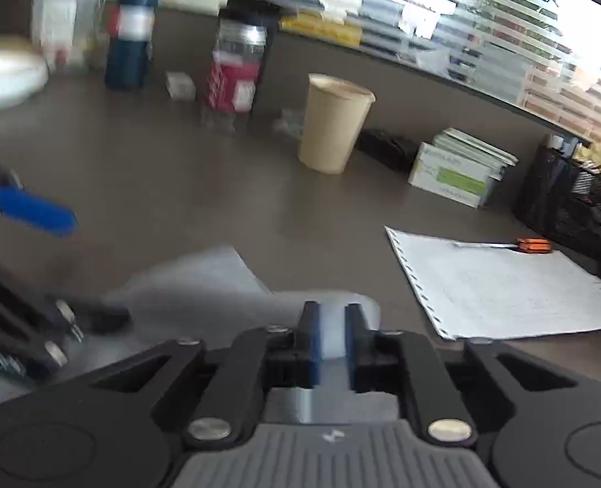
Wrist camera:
1. For this image, determine the depth of point <114, 38>. I need it in millimeters.
511 millimeters.
2. depth of point <356, 112>
I need it in millimeters.
412 millimeters.
3. what is the distance from camera to point <529, 327> minus the distance to point <502, 399>
I need it in millimeters.
213 millimeters.
4. Where along the depth axis is point <351, 179>, counting from the camera in millimeters?
450 millimeters.
5. Which object lies further away from the lens, point <600, 8> or point <480, 358>?
Point <600, 8>.
